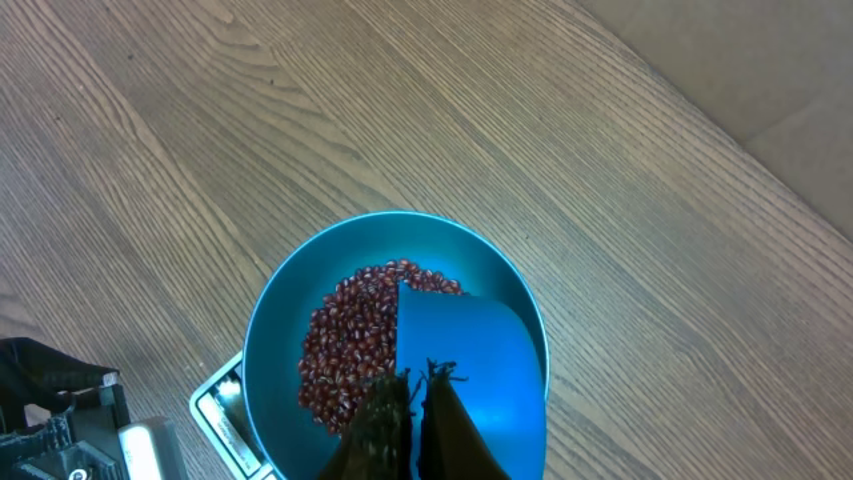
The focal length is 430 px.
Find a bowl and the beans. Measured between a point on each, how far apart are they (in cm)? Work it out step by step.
Bowl: at (271, 360), depth: about 25.8 cm
Beans: at (355, 332), depth: about 28.7 cm
Offset in the image plane: about 4.7 cm
Depth offset = 28.7 - 25.8 = 2.9 cm
Straight-line distance = sqrt(offset in the image plane^2 + depth offset^2) = sqrt(4.7^2 + 2.9^2) = 5.5 cm
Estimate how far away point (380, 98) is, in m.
0.385
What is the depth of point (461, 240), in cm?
26.2
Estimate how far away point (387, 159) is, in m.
0.372
